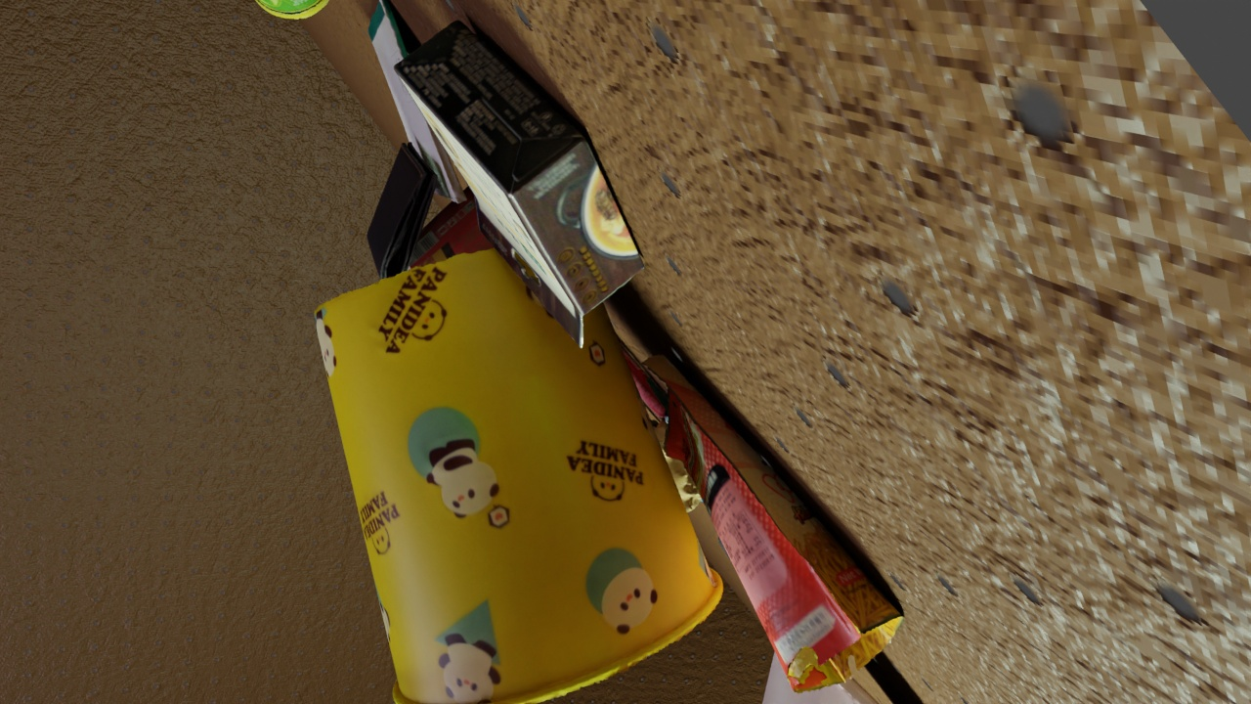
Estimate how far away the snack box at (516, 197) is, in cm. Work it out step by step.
Opposite edges: (421, 45), (584, 341)
True size ≈ 16.9 cm
Apparent size = sqrt((584 - 421)^2 + (341 - 45)^2) = 338 px
Focal length ≈ 900 px
Depth = focal length * true size / apparent size = 900 * 16.9 / 338 = 45.0 cm
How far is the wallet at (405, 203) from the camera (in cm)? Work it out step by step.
Opposite edges: (421, 159), (378, 276)
True size ≈ 10.1 cm
Apparent size = sqrt((421 - 378)^2 + (276 - 159)^2) = 125 px
Depth = focal length * true size / apparent size = 900 * 10.1 / 125 = 72.7 cm
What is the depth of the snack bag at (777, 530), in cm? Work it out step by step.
Opposite edges: (632, 372), (879, 654)
True size ≈ 23.4 cm
Apparent size = sqrt((879 - 632)^2 + (654 - 372)^2) = 375 px
Depth = focal length * true size / apparent size = 900 * 23.4 / 375 = 56.2 cm
